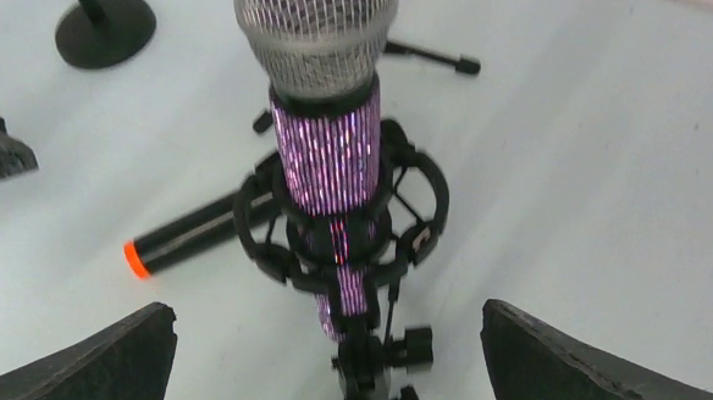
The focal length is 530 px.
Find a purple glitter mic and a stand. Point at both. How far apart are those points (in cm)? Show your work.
Purple glitter mic: at (330, 144), depth: about 18.5 cm
Stand: at (106, 28), depth: about 56.1 cm
Offset in the image plane: about 31.3 cm
Depth offset = 56.1 - 18.5 = 37.6 cm
Distance = sqrt(offset in the image plane^2 + depth offset^2) = sqrt(31.3^2 + 37.6^2) = 48.9 cm
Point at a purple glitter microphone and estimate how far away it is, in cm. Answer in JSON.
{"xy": [315, 1], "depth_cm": 14.4}
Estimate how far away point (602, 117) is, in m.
0.453
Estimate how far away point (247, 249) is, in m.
0.230
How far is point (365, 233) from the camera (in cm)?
22.0
